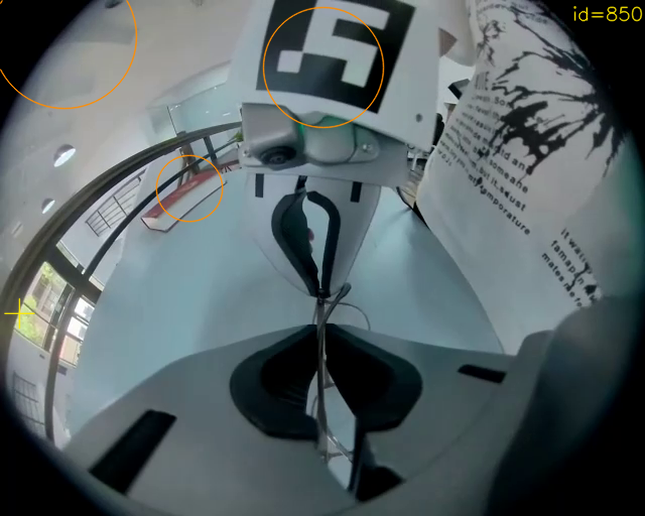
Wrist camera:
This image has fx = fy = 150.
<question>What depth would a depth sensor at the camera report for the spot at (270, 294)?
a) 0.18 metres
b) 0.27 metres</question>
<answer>a) 0.18 metres</answer>
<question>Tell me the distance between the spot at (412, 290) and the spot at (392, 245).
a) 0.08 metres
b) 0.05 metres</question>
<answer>a) 0.08 metres</answer>
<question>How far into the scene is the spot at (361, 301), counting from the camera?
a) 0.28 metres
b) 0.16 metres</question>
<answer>b) 0.16 metres</answer>
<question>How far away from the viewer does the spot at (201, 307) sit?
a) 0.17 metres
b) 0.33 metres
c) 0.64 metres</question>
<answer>a) 0.17 metres</answer>
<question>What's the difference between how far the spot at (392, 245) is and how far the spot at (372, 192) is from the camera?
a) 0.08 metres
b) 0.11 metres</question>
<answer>b) 0.11 metres</answer>
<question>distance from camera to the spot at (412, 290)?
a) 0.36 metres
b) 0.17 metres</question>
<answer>b) 0.17 metres</answer>
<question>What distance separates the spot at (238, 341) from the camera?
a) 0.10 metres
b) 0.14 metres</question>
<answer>b) 0.14 metres</answer>
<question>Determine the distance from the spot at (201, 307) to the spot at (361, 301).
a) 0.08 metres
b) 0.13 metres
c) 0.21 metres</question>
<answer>c) 0.21 metres</answer>
